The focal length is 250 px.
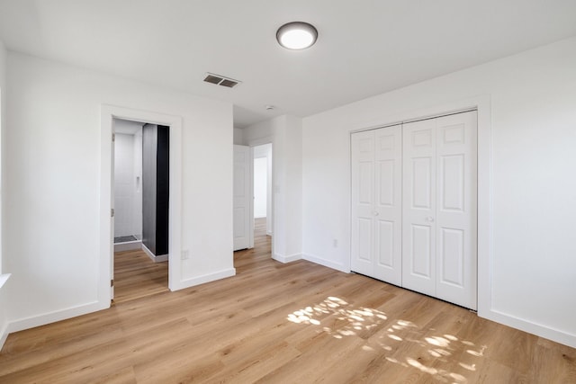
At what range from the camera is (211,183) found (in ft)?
11.4

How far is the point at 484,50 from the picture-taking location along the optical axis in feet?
7.47

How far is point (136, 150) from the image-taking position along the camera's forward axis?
566 cm

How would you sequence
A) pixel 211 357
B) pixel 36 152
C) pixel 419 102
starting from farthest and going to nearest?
pixel 419 102, pixel 36 152, pixel 211 357

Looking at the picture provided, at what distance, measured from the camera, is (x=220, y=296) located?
9.93ft

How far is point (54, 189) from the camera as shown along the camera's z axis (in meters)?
2.46

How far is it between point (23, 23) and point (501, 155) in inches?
163

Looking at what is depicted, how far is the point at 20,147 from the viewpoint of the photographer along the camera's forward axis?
2.31 meters

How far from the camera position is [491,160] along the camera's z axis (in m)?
2.48

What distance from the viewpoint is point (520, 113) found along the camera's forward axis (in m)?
2.32

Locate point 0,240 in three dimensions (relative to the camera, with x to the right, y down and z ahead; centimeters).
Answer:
(-237, 40, 210)

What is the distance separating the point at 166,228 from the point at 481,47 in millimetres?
4802

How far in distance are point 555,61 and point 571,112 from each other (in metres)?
0.46

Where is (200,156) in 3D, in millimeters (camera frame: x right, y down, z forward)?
(-1157, -463, 3355)

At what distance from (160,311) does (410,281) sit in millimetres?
2908

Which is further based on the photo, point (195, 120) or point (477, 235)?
point (195, 120)

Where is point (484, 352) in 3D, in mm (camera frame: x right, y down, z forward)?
(1551, 1264, 2008)

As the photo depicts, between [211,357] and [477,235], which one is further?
[477,235]

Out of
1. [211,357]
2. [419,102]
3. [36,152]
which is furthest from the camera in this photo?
[419,102]

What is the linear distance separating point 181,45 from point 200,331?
2537mm

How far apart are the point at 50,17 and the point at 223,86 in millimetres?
1553

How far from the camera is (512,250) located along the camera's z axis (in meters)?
2.38

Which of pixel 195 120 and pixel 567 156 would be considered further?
pixel 195 120
